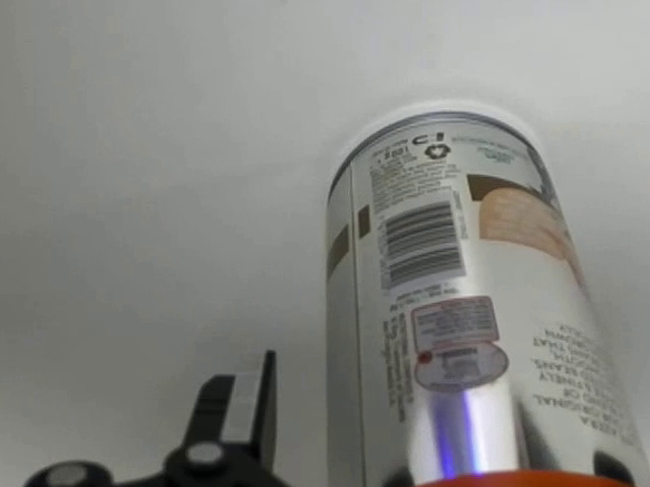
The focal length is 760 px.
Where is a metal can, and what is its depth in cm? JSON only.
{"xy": [475, 389], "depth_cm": 15.3}
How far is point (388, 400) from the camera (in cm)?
16.2
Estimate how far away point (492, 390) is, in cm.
15.3
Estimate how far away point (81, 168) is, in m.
0.24
